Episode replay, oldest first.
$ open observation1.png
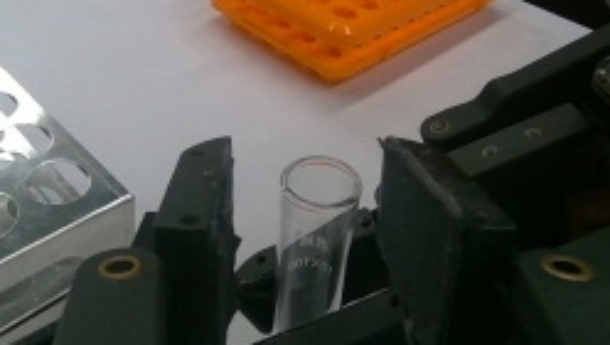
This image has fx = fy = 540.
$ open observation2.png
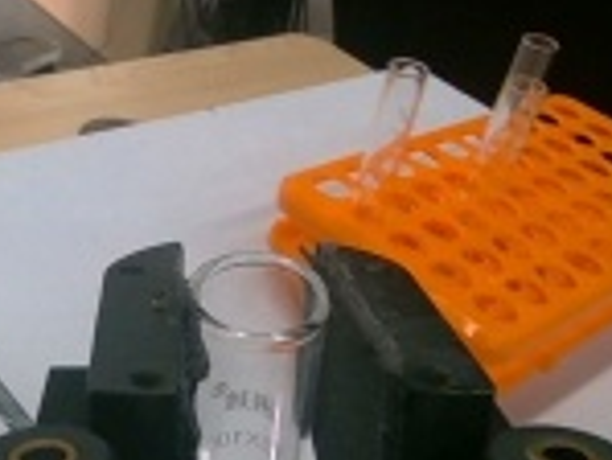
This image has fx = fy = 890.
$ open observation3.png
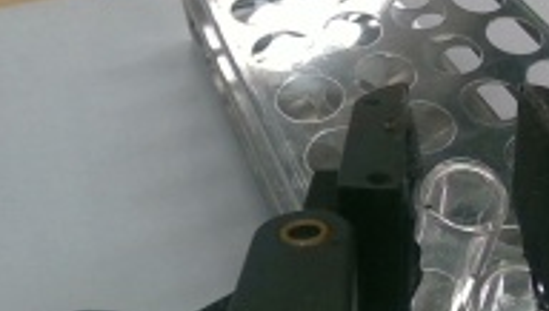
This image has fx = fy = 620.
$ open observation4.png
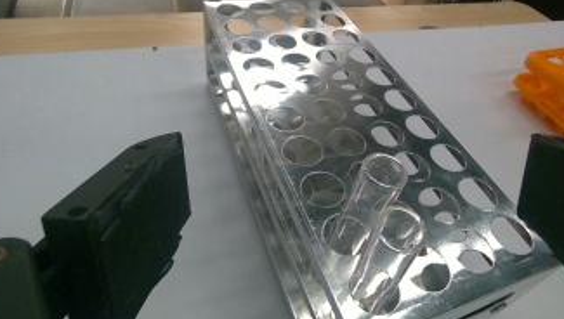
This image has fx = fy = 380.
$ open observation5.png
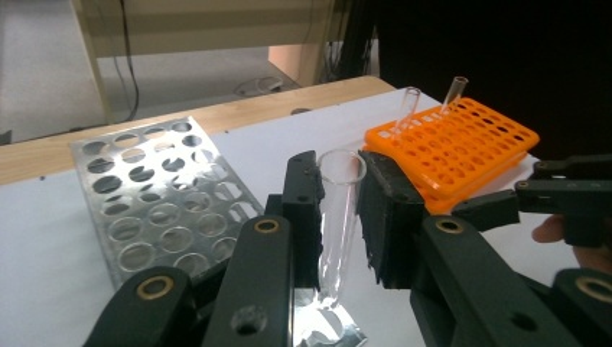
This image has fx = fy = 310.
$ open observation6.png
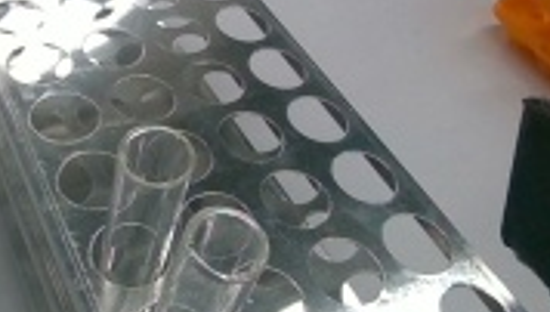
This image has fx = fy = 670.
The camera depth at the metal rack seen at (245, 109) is 198 mm.
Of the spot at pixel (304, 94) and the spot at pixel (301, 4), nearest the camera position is the spot at pixel (304, 94).
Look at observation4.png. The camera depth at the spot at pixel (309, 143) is 181 mm.
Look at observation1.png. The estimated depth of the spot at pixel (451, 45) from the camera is 426 mm.
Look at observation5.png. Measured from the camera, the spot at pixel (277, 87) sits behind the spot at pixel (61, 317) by 1809 mm.
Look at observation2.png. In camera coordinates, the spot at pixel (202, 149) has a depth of 499 mm.
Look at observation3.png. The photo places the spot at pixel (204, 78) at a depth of 300 mm.
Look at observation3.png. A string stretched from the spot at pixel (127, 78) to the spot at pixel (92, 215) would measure 77 mm.
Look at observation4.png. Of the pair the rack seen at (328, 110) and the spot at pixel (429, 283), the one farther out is the rack seen at (328, 110).
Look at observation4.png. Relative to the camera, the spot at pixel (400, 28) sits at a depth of 475 mm.
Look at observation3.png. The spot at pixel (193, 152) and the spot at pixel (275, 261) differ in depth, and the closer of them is the spot at pixel (275, 261).
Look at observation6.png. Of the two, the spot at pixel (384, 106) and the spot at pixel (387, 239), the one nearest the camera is the spot at pixel (387, 239).
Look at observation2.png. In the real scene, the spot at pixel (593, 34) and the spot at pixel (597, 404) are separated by 918 mm, point to point.
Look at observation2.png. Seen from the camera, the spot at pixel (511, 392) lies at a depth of 398 mm.
